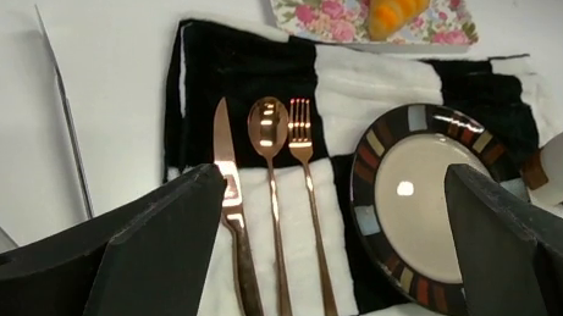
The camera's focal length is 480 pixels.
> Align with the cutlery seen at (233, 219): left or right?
Easy: left.
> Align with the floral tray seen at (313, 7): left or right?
Easy: left.
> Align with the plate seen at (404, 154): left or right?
Easy: right.
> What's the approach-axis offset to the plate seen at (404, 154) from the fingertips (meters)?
0.210 m.
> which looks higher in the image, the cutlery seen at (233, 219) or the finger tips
The finger tips are higher in the image.
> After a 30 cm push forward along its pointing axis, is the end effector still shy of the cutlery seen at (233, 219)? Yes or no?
No
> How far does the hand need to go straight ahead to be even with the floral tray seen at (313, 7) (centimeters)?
Approximately 38.1 cm.
